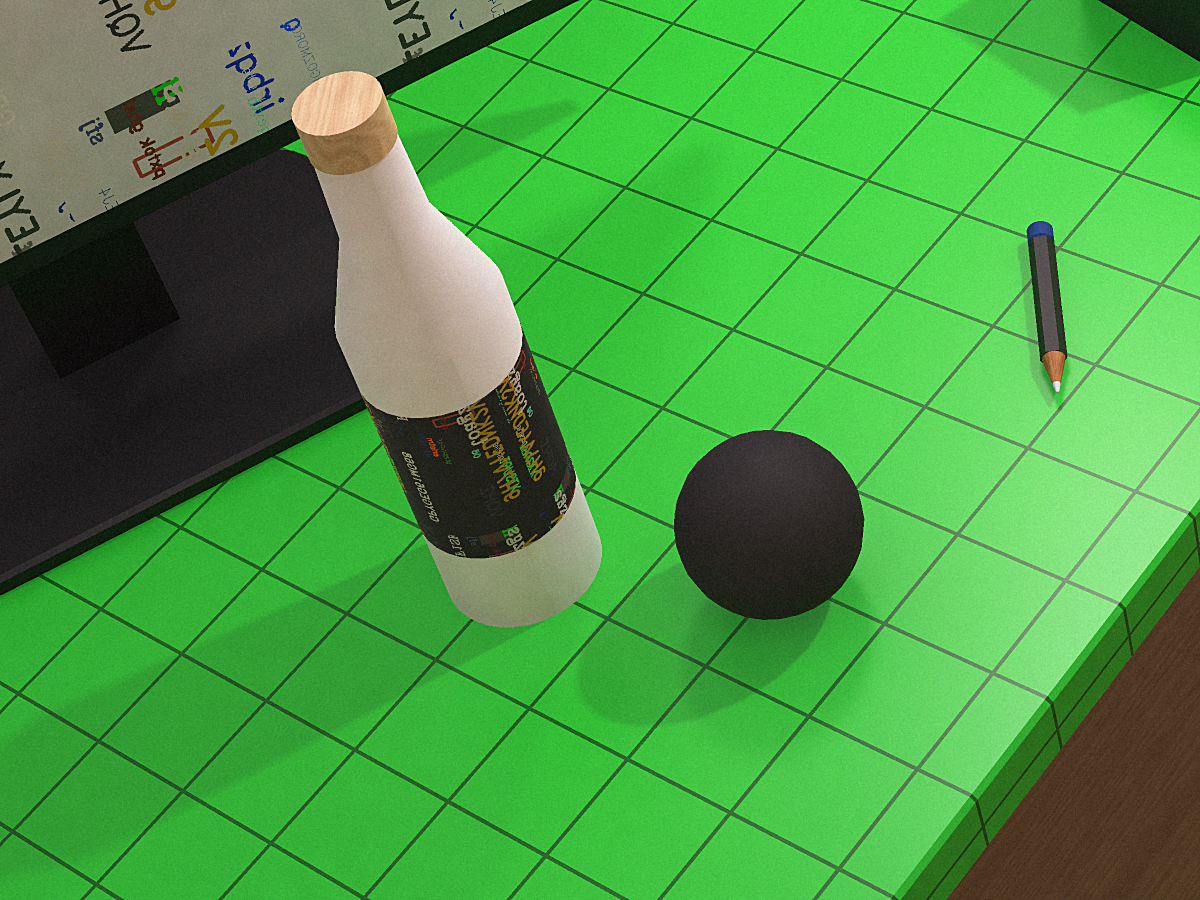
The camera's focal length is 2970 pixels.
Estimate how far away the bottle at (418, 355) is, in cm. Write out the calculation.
Physical size ≈ 5.9 cm
Edges: (356, 382), (516, 313)
Size in the image = √((516 − 356)² + (382 − 313)²) = 174 px
Depth = focal length × physical size / size in the image = 2970 × 5.9 / 174 = 100.7 cm
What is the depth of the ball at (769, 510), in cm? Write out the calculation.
Physical size ≈ 6.5 cm
Edges: (769, 430), (769, 619)
Size in the image = 619 − 430 = 189 px
Depth = focal length × physical size / size in the image = 2970 × 6.5 / 189 = 102.1 cm
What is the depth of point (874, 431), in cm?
110.5
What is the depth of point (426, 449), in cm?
101.3
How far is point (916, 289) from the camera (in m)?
1.149
